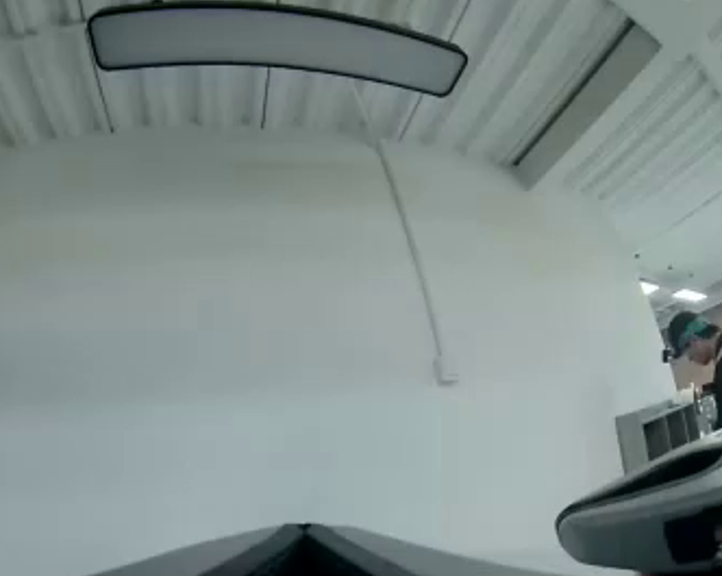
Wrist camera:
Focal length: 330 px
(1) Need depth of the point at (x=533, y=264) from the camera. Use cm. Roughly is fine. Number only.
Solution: 165
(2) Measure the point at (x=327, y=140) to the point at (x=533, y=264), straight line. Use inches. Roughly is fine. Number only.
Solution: 47
